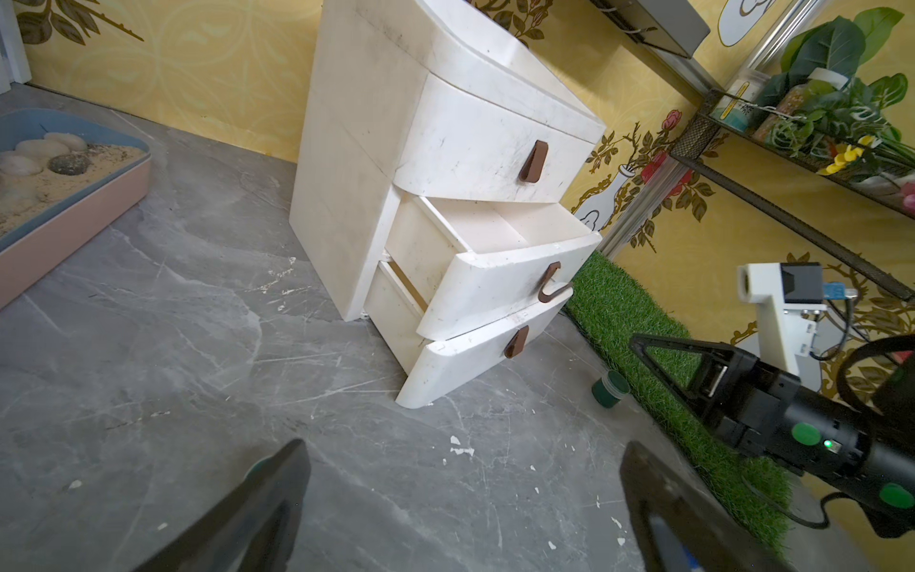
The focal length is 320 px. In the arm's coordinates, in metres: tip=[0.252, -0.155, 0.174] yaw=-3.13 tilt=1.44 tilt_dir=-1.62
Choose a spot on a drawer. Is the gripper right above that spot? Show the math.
Drawer: at (493, 277)
Going straight down, the gripper lands: below the image
Offset right in the image ≈ 0.040 m
Offset up in the image ≈ 0.147 m
Image right, in the arm's axes = (cos(yaw), sin(yaw)) = (cos(-3.13), sin(-3.13)) = (-1.000, -0.012)
Image up, in the arm's axes = (-sin(yaw), cos(yaw)) = (0.012, -1.000)
Move = offset right × image right + offset up × image up = 0.040 × (-1.000, -0.012) + 0.147 × (0.012, -1.000) = (-0.038, -0.147) m
Goal = tip + move = (0.252, -0.155) + (-0.038, -0.147) = (0.214, -0.302) m
Length of the move = √((-0.038)² + (-0.147)²) = 0.152 m
Lined up (within 0.02 m)? 0.152 ≥ 0.02, so no
